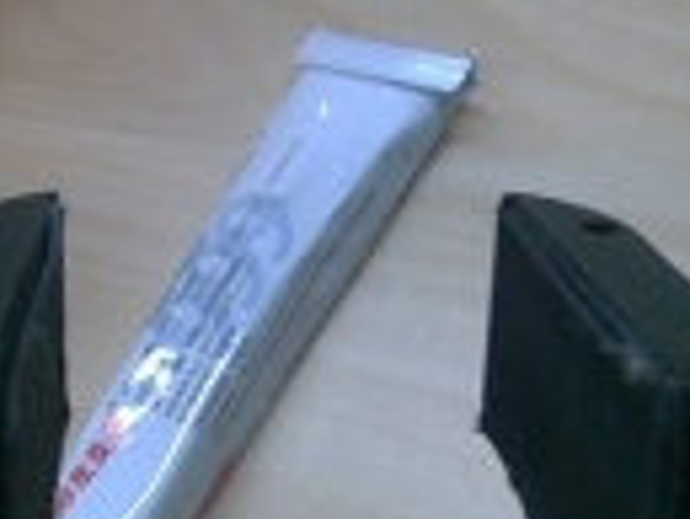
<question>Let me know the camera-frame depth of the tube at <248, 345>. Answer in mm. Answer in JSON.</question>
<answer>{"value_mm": 189}</answer>
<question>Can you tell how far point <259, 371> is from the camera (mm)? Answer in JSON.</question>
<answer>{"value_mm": 193}</answer>
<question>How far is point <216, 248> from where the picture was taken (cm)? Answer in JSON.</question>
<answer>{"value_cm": 19.8}</answer>
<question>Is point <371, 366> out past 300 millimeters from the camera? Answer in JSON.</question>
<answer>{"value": false}</answer>
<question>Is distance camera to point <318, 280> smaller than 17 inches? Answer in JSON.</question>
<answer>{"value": true}</answer>
